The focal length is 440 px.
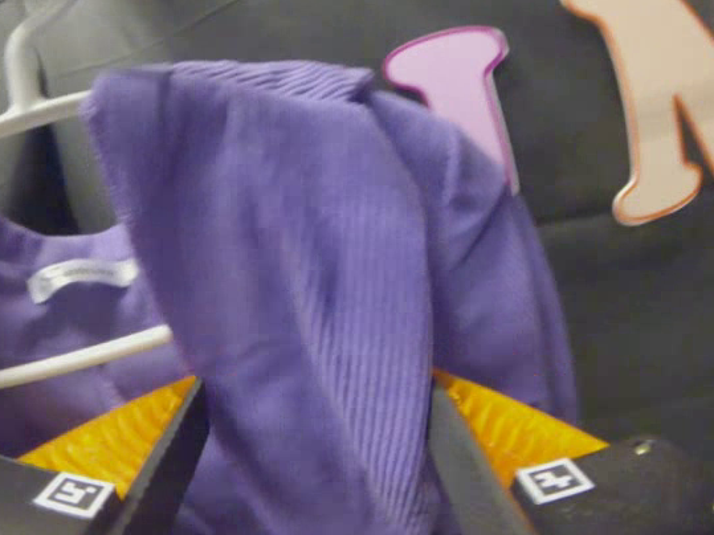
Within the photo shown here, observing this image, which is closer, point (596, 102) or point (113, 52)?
point (596, 102)

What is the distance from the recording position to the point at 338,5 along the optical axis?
36.6 centimetres

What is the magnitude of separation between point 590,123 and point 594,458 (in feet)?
1.312

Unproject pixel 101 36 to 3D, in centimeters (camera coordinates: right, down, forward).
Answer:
(-35.6, -36.0, 43.1)

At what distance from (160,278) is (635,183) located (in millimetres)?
453

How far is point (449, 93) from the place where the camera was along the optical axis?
0.387 metres

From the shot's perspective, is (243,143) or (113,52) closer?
(243,143)

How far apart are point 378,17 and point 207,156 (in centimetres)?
35.2

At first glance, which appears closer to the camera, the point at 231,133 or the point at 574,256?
the point at 231,133

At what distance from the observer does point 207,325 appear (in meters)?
0.135

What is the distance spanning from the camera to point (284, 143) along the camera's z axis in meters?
0.133

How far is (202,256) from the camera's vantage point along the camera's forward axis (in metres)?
0.132

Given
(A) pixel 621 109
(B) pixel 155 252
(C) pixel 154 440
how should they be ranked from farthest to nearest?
(A) pixel 621 109, (B) pixel 155 252, (C) pixel 154 440

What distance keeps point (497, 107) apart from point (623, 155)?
151 millimetres

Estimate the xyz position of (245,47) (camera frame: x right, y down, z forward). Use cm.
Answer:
(-12.2, -28.2, 40.7)

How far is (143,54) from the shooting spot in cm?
43.5

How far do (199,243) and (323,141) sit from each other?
5.7cm

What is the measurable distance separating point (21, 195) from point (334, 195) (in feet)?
1.880

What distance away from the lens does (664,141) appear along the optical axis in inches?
13.54

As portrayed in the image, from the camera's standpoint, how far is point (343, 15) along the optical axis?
1.216 feet

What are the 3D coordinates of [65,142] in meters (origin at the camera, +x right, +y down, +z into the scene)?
(-0.421, -0.194, 0.483)

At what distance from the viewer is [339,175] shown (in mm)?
136

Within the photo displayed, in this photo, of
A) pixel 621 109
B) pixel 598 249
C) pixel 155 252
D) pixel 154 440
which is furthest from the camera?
pixel 598 249
